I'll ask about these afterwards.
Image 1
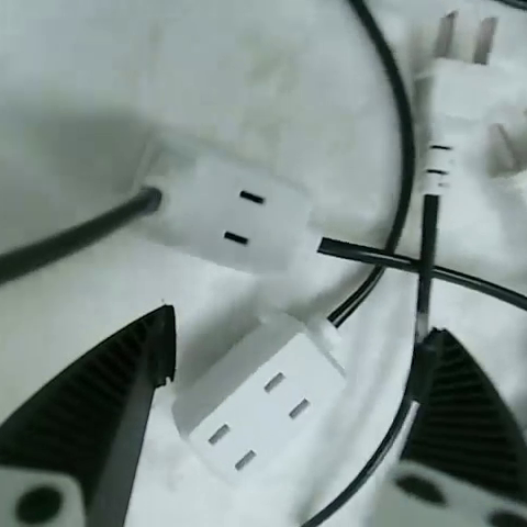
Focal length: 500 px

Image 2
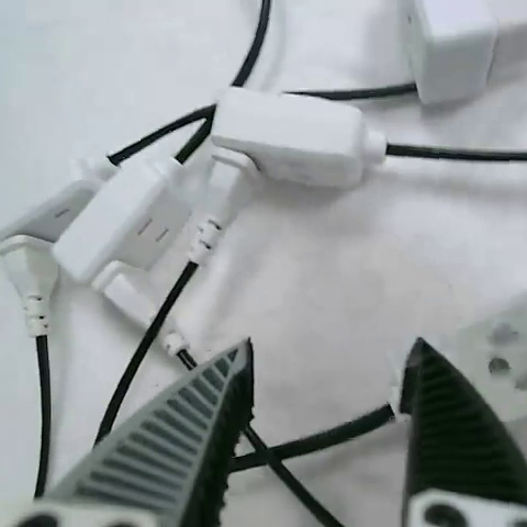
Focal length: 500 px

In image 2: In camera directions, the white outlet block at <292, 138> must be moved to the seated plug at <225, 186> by 0.020 m to the left, 0.012 m down and 0.011 m forward.
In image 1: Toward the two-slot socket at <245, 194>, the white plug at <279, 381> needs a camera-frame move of 0.009 m to the left, 0.054 m up and 0.002 m forward.
